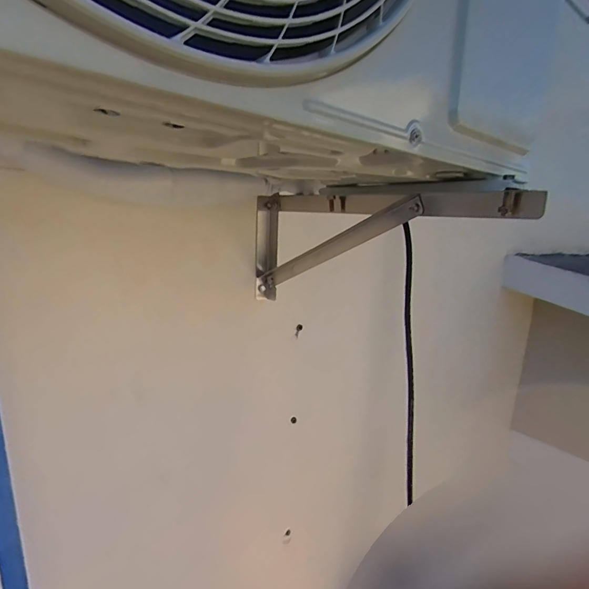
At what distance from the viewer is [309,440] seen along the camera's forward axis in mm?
1100

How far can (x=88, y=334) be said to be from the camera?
659mm

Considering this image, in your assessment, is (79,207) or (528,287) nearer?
(79,207)

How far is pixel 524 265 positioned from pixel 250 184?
3.644ft

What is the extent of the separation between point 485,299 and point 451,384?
52.8 centimetres

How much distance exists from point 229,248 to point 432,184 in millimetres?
380

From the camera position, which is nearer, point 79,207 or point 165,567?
point 79,207

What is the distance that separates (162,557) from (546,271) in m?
1.33

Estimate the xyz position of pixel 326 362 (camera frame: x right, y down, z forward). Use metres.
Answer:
(0.091, 0.193, 1.112)

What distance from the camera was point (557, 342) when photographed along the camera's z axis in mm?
1476

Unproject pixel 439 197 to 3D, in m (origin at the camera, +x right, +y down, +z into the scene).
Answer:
(0.165, -0.110, 0.444)

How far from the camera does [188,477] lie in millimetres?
865

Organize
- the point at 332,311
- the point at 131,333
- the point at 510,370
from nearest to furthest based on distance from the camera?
1. the point at 131,333
2. the point at 332,311
3. the point at 510,370

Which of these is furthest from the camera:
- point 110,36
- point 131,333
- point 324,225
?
point 131,333

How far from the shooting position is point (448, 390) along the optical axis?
1.86 m

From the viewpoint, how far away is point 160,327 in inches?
28.26

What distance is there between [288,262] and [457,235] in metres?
0.86

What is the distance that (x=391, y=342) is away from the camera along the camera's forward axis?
107.2 cm

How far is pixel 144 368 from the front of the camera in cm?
74.7

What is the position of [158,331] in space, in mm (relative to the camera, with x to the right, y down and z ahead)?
(-251, 68, 721)

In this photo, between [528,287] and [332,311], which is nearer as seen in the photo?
[332,311]

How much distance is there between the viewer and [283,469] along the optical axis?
1.04 meters

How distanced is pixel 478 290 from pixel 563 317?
28.3cm
